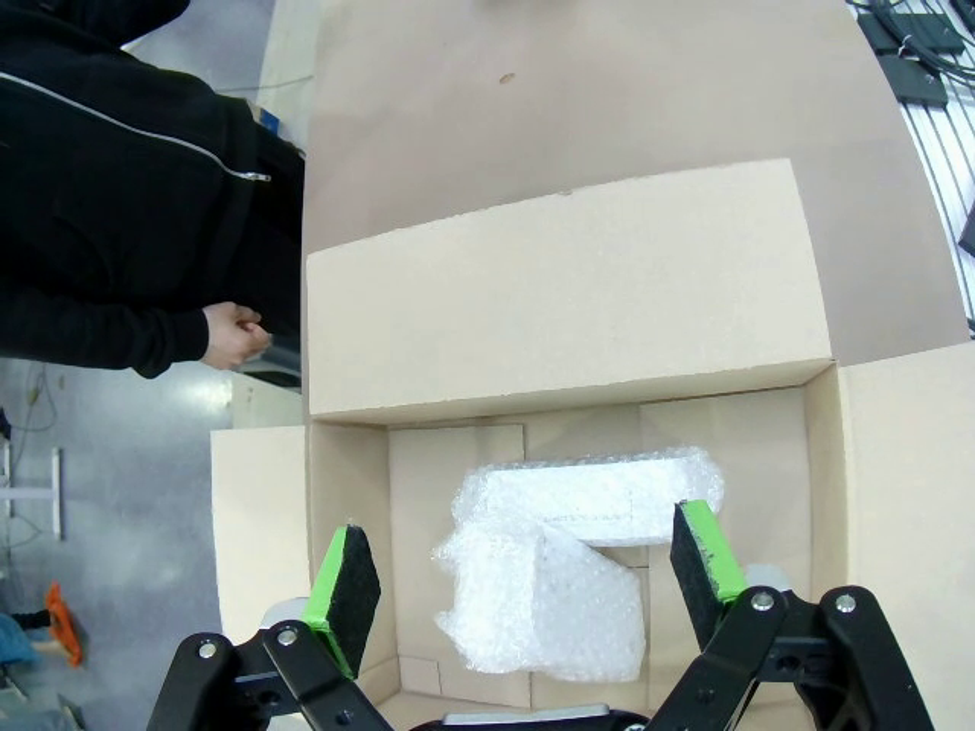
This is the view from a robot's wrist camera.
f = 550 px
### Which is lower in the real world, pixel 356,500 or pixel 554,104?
It's pixel 554,104.

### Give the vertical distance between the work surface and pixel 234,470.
It's 10.0 centimetres up.

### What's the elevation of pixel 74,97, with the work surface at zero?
It's 23.1 centimetres up.

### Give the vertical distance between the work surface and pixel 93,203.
It's 16.0 centimetres up.

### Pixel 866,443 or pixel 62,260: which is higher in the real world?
It's pixel 62,260.

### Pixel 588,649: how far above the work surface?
It's 11.5 centimetres up.

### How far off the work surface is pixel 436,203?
Its height is 0.0 centimetres.

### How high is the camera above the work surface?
The camera is at 41.8 centimetres.

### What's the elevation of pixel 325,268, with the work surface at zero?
Its height is 11.2 centimetres.

